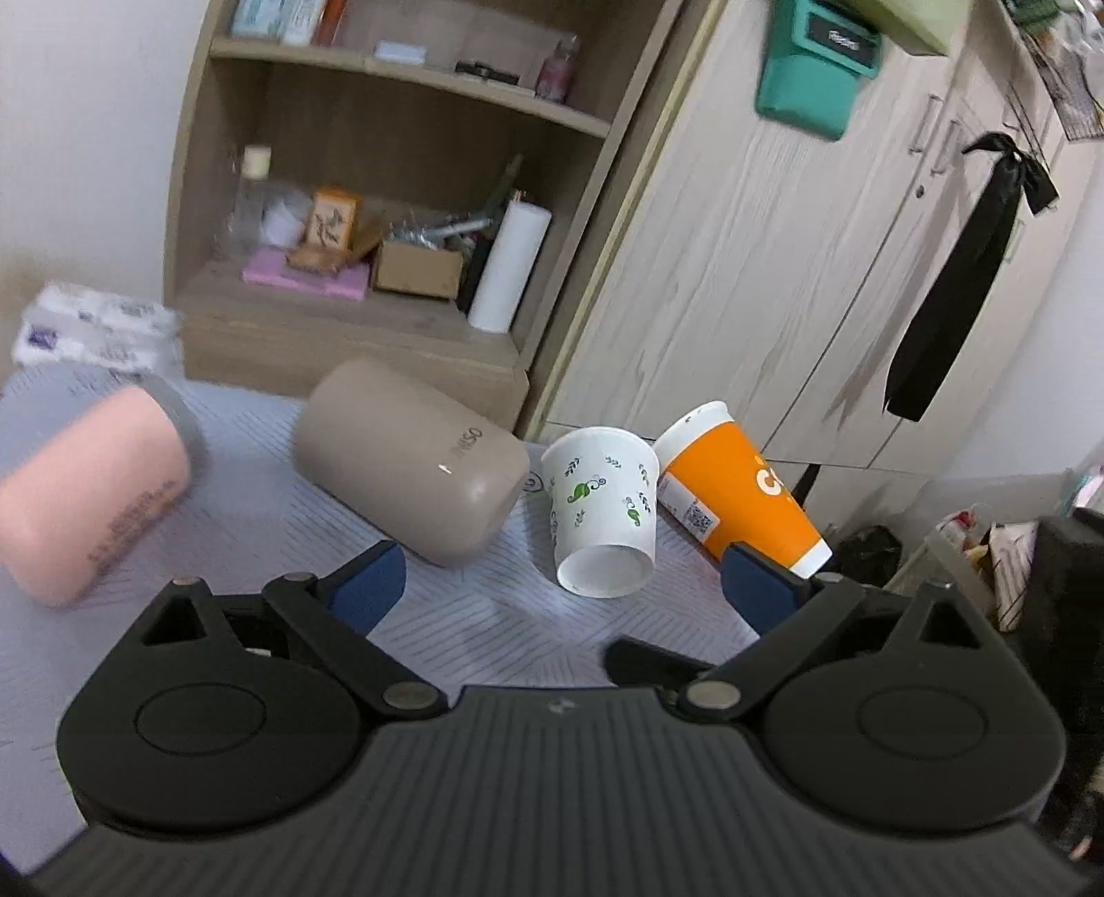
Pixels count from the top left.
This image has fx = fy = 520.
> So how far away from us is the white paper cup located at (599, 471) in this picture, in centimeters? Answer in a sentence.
The range from the camera to the white paper cup located at (599, 471) is 27.5cm.
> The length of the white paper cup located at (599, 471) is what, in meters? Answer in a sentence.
Physically, the white paper cup located at (599, 471) is about 0.096m in length.
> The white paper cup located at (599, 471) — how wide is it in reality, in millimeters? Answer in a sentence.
The physical width of the white paper cup located at (599, 471) comes out to 57mm.
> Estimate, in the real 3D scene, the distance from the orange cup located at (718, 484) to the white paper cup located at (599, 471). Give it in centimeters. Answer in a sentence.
A straight line from the orange cup located at (718, 484) to the white paper cup located at (599, 471) would be 9.1cm long.
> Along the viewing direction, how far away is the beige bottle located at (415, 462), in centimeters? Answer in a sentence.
The beige bottle located at (415, 462) lies at roughly 21.7cm from the camera.
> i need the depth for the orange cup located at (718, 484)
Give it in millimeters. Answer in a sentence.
The orange cup located at (718, 484) is at a depth of 317mm.
